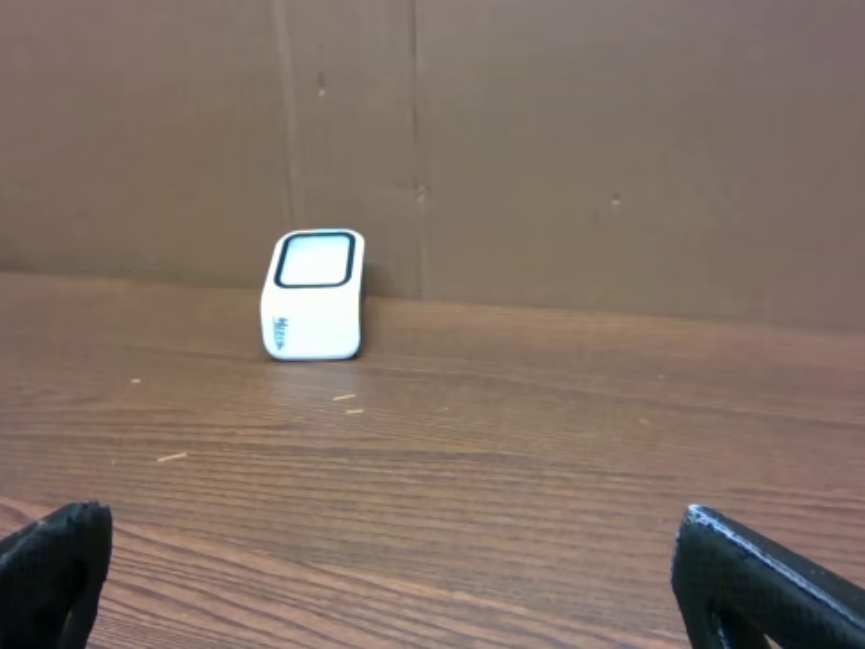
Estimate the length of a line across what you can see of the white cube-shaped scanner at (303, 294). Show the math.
Physical size ≈ 9.2 cm
Opposite edges: (262, 294), (363, 294)
Size in the image = 363 − 262 = 101 px
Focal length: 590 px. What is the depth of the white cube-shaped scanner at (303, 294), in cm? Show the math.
Depth = focal length × physical size / size in the image = 590 × 9.2 / 101 = 53.7 cm
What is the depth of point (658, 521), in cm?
34.0
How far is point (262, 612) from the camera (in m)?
0.30
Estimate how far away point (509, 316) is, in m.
0.61
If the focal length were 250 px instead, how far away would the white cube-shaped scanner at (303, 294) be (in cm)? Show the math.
Depth = focal length × physical size / size in the image = 250 × 9.2 / 101 = 22.8 cm
